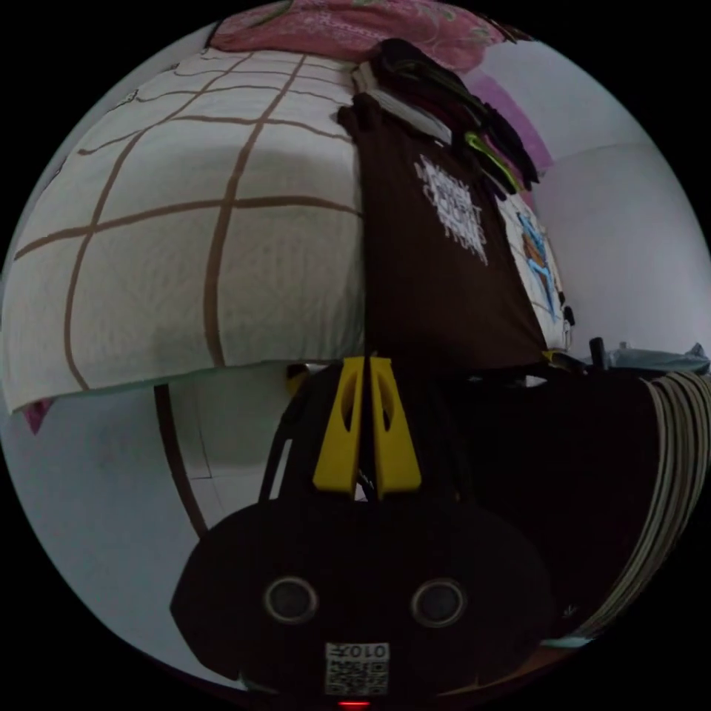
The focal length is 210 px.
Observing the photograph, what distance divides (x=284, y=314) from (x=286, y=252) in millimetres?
62

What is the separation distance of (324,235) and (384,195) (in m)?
0.157

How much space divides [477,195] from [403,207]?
1.437ft

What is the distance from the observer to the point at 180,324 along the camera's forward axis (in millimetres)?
138

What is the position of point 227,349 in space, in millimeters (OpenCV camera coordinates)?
(-122, -13, 170)

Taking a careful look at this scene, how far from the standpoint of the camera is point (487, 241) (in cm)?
43.9

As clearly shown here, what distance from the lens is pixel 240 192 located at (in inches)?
6.08

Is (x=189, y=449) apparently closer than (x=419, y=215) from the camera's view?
No

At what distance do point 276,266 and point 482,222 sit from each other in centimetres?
57.6

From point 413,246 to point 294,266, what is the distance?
0.631 ft

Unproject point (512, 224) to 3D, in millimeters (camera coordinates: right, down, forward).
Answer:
(667, -607, 639)

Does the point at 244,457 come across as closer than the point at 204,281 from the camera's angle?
No

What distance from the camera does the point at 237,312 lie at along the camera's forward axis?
0.163m

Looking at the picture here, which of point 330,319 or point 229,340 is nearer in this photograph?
point 229,340

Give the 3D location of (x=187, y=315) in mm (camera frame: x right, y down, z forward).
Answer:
(-147, -41, 140)

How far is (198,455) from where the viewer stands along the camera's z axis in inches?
27.24

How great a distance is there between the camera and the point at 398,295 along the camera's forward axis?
0.258 m

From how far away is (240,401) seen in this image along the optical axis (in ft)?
2.665

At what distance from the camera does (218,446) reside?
74.4 cm

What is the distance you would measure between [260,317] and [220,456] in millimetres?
885

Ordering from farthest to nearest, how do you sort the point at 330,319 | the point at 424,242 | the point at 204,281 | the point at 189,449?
the point at 189,449 → the point at 424,242 → the point at 330,319 → the point at 204,281

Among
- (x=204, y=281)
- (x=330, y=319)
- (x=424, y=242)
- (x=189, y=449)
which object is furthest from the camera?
(x=189, y=449)

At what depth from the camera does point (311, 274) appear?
0.195 m
